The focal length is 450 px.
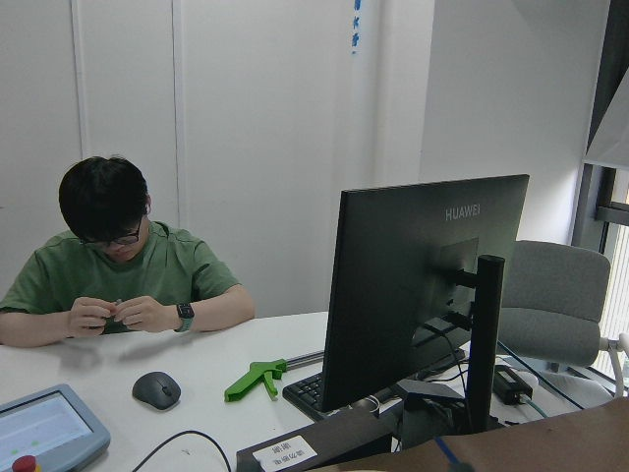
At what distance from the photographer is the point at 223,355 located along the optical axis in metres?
1.051

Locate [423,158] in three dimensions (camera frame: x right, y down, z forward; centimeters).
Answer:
(45.2, -32.0, 191.6)

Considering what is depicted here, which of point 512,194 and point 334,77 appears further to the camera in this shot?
point 334,77

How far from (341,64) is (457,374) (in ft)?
6.090

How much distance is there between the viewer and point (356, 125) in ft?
7.018

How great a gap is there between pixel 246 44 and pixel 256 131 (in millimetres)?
417

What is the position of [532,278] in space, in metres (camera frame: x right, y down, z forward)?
(0.793, 0.162, 1.664)

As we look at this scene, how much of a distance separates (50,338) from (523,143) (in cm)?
198.4

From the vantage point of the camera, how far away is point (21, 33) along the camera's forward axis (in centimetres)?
191.3

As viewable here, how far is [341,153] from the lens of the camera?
97.64 inches

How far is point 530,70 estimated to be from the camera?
1.999 metres

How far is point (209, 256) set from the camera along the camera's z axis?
51.60 inches

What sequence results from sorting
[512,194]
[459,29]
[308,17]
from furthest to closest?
[308,17] → [459,29] → [512,194]

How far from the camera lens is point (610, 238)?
2.305 m

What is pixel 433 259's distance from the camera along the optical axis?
69.8 centimetres

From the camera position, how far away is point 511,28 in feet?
6.283

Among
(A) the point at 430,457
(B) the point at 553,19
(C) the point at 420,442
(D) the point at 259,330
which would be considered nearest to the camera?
(A) the point at 430,457

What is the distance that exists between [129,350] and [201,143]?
1417 mm

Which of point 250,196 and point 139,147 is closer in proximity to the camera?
point 139,147

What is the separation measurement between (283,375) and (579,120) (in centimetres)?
197.1

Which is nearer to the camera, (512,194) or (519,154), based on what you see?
(512,194)

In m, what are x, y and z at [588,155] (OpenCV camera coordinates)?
(1.318, -0.381, 2.194)

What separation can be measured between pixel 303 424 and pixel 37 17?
203.8cm
